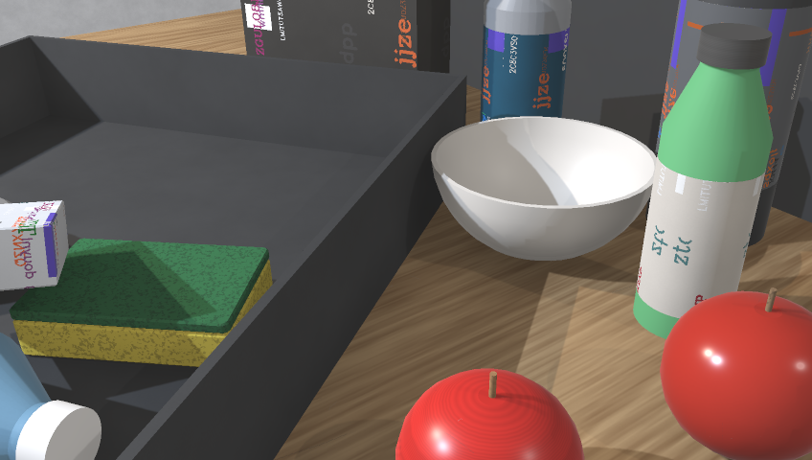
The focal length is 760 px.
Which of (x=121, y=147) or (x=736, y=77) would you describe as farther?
(x=121, y=147)

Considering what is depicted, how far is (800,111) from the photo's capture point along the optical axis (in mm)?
700

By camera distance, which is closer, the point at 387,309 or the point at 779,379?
the point at 779,379

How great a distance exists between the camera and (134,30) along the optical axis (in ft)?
3.21

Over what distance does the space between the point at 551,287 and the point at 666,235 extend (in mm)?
87

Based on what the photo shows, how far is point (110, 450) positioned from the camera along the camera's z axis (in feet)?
1.09

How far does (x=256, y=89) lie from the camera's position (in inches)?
24.26

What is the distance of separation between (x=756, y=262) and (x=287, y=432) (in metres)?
0.30

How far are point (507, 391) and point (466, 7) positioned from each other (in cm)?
85.3

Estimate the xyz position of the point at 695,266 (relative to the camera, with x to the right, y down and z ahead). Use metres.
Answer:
(0.143, 0.018, 0.376)

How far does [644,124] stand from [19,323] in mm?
679

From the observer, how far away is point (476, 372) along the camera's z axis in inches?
11.29

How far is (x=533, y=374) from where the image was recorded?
379 millimetres

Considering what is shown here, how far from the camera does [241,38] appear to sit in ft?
3.07

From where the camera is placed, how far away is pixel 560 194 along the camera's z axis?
52.6 centimetres

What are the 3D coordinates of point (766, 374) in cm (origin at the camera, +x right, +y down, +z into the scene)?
(13.8, 5.5, 29.0)

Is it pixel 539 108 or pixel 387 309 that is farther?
pixel 539 108
